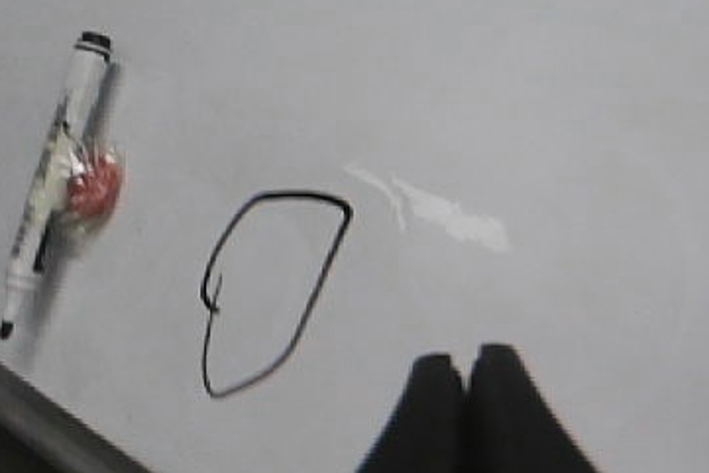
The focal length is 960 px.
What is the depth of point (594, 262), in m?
0.311
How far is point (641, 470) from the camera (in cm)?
28.8
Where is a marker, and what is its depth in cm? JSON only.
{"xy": [89, 65], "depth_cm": 42.0}
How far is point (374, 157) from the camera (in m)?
0.362
